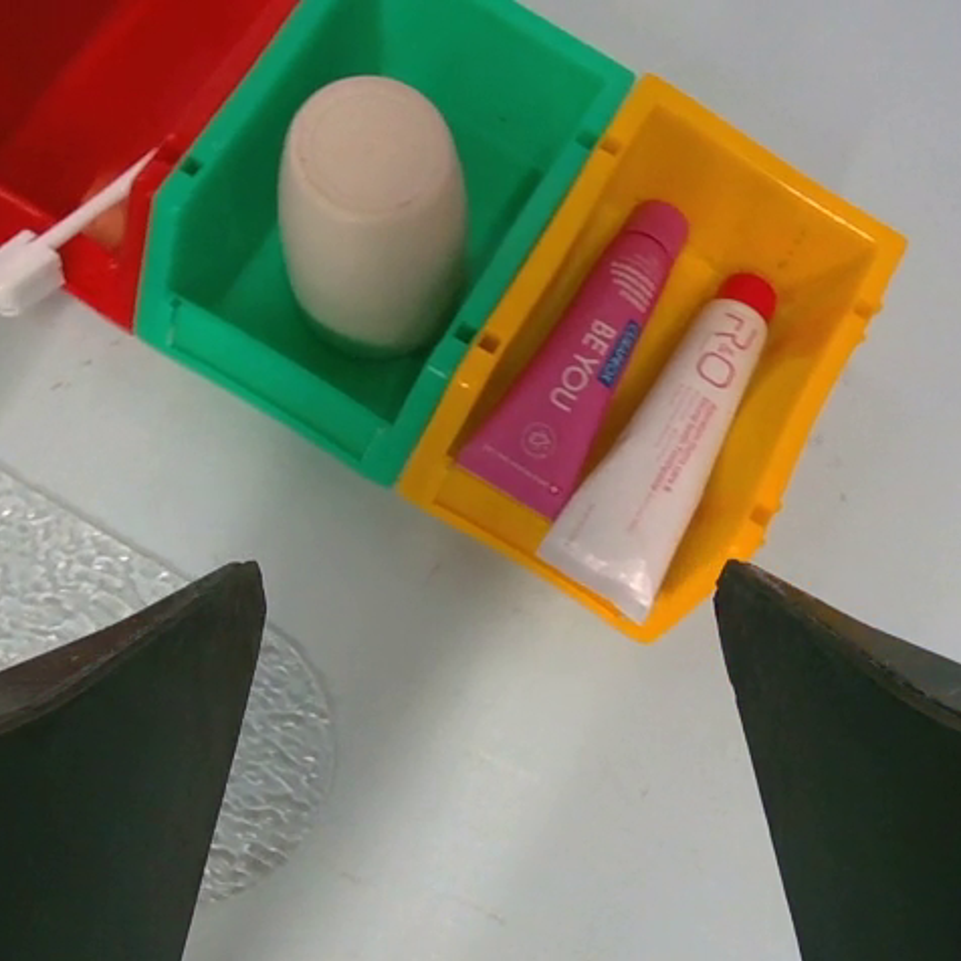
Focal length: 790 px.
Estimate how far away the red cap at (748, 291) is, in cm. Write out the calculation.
Real span ≈ 2.4 cm
Edge pixels: (725, 281), (776, 304)
Span in pixels = √((776 - 725)² + (304 - 281)²) = 56 px
Distance = focal length · real span / span in pixels = 790 · 2.4 / 56 = 33.9 cm
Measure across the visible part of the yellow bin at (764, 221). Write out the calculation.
Real span ≈ 11.8 cm
Edge pixels: (517, 279), (800, 452)
Span in pixels = √((800 - 517)² + (452 - 279)²) = 332 px
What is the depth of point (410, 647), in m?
0.335
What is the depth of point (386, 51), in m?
0.343
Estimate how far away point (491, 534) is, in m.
0.306
